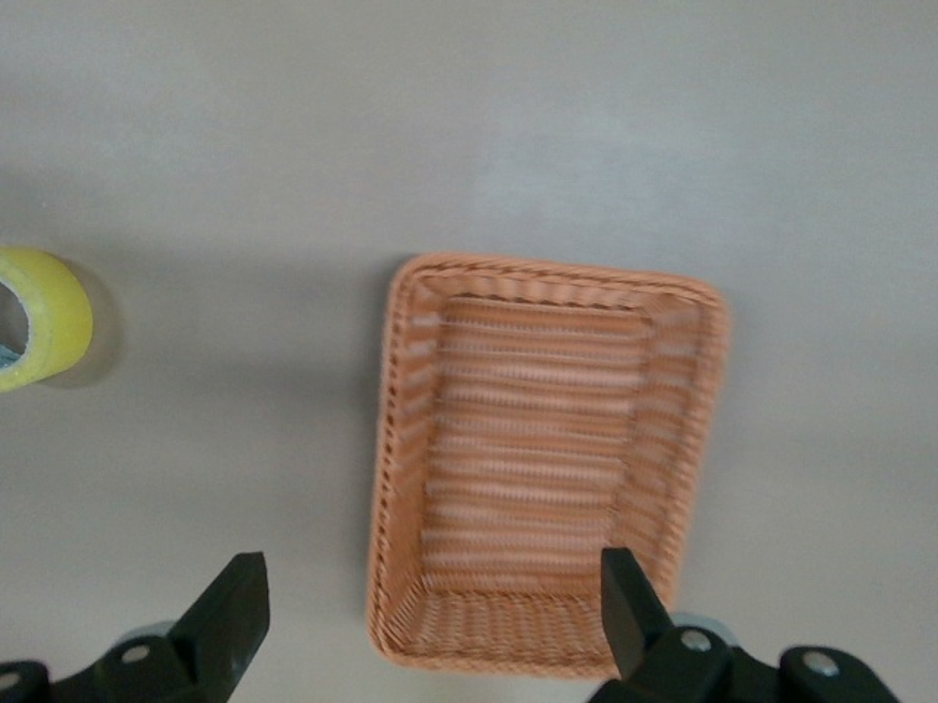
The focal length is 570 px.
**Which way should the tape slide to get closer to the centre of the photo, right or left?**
right

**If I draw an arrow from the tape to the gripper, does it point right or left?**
right

